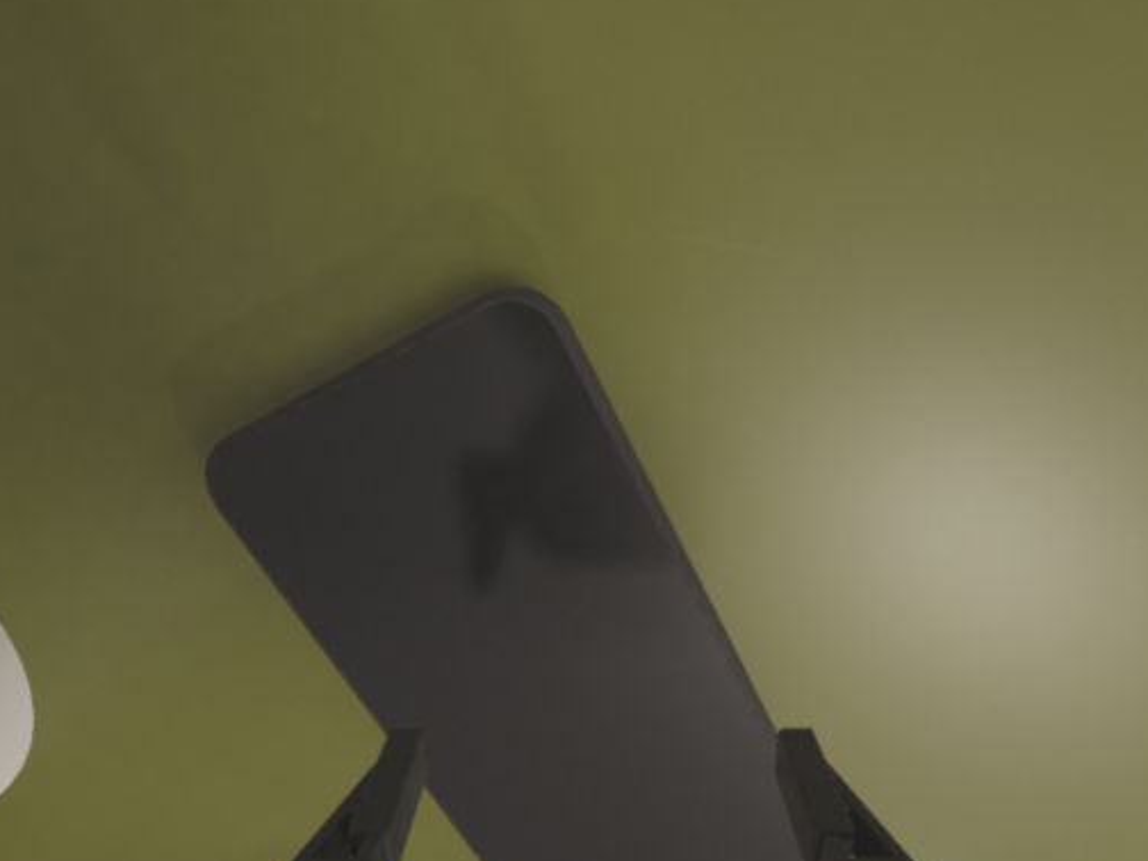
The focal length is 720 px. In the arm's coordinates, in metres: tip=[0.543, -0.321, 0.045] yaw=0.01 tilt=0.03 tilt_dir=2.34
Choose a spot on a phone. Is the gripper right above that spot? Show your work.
Phone: pixel (527, 629)
Where the gripper would land: (603, 645)
Offset right in the picture ≈ -0.015 m
Offset up in the picture ≈ 0.003 m
Picture right, in the arm's axes = (cos(yaw), sin(yaw)) = (cos(0.01), sin(0.01)) = (1.000, 0.010)
Picture up, in the arm's axes = (-sin(yaw), cos(yaw)) = (-0.010, 1.000)
Move = offset right * picture right + offset up * picture up = -0.015 * (1.000, 0.010) + 0.003 * (-0.010, 1.000) = (-0.015, 0.003) m
New position = tip + move = (0.543, -0.321) + (-0.015, 0.003) = (0.528, -0.318) m
Length of the move = sqrt((-0.015)^2 + 0.003^2) = 0.015 m
Lined up (within 0.02 m)? 0.015 < 0.02, so yes
